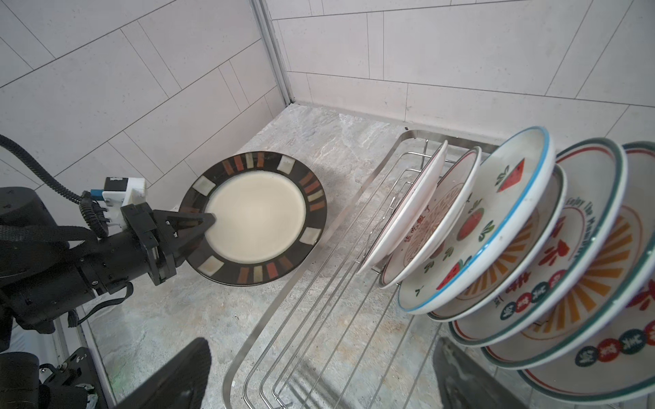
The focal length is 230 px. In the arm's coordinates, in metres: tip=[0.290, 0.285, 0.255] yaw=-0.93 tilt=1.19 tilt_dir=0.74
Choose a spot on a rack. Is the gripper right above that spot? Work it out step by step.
Rack: pixel (333, 350)
Spot straight below the gripper: (362, 403)
Error right in the picture ≈ -0.032 m
Error up in the picture ≈ 0.055 m
Picture right, in the arm's axes = (cos(yaw), sin(yaw)) = (cos(-0.93), sin(-0.93)) = (0.598, -0.802)
Picture up, in the arm's axes = (-sin(yaw), cos(yaw)) = (0.802, 0.598)
Move = error right · picture right + error up · picture up = -0.032 · (0.598, -0.802) + 0.055 · (0.802, 0.598) = (0.025, 0.059) m
Goal = tip + move = (0.290, 0.285) + (0.025, 0.059) = (0.315, 0.344) m
Length of the move = √(0.025² + 0.059²) = 0.064 m
Lined up (within 0.02 m)? 0.064 ≥ 0.02, so no
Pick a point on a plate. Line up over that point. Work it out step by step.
Plate: pixel (262, 193)
Spot straight below the gripper: (362, 403)
Error right in the picture ≈ -0.120 m
Error up in the picture ≈ 0.258 m
Picture right, in the arm's axes = (cos(yaw), sin(yaw)) = (cos(-0.93), sin(-0.93)) = (0.598, -0.802)
Picture up, in the arm's axes = (-sin(yaw), cos(yaw)) = (0.802, 0.598)
Move = error right · picture right + error up · picture up = -0.120 · (0.598, -0.802) + 0.258 · (0.802, 0.598) = (0.135, 0.251) m
Goal = tip + move = (0.290, 0.285) + (0.135, 0.251) = (0.425, 0.536) m
Length of the move = √(0.135² + 0.251²) = 0.285 m
Lined up already (within 0.02 m)? 0.285 ≥ 0.02, so no
